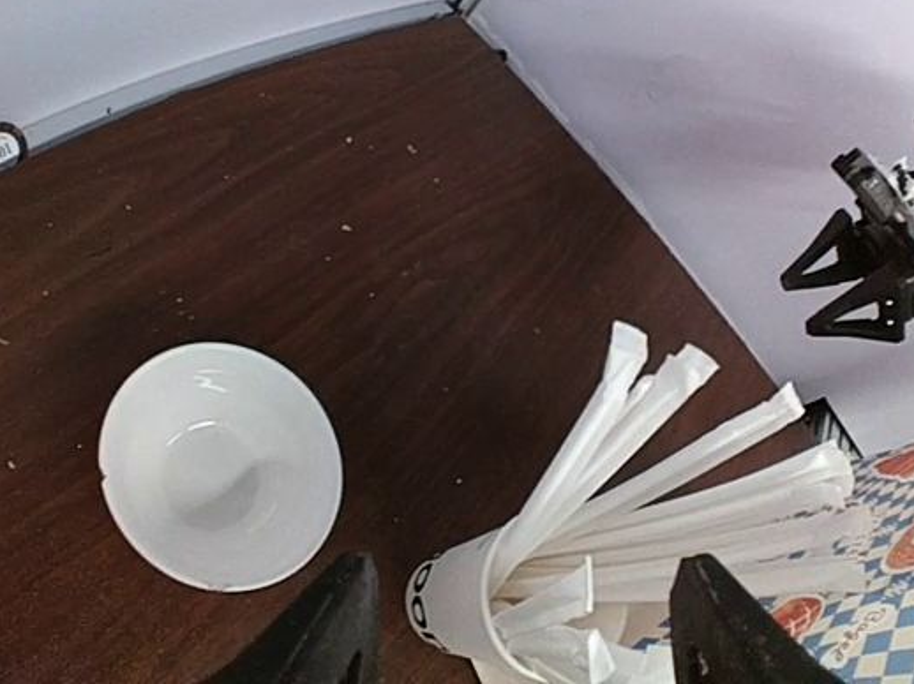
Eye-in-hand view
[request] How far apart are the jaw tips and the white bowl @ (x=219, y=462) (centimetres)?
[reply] About 24.8cm.
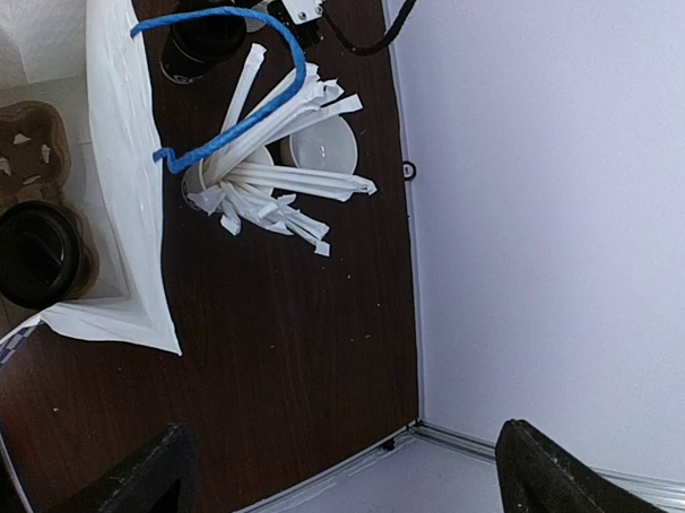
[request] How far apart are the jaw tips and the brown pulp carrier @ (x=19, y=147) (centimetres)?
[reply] About 44.9cm.
